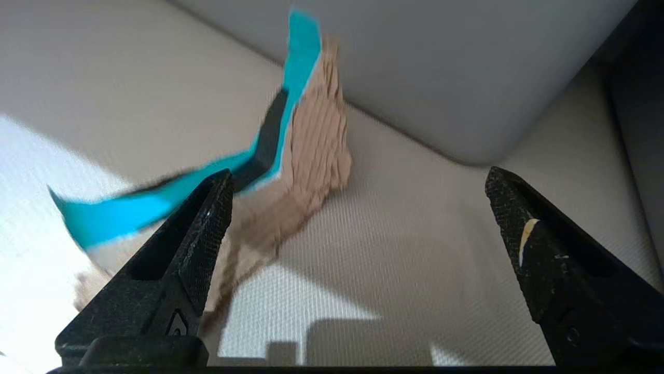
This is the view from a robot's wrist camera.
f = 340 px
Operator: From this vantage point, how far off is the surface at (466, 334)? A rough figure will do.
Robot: about 12 cm
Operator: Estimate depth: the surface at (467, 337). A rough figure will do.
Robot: about 12 cm
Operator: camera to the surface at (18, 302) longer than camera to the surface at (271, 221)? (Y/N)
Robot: N
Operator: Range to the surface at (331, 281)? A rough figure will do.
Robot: about 13 cm
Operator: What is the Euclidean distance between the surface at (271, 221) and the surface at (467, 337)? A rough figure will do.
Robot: about 8 cm
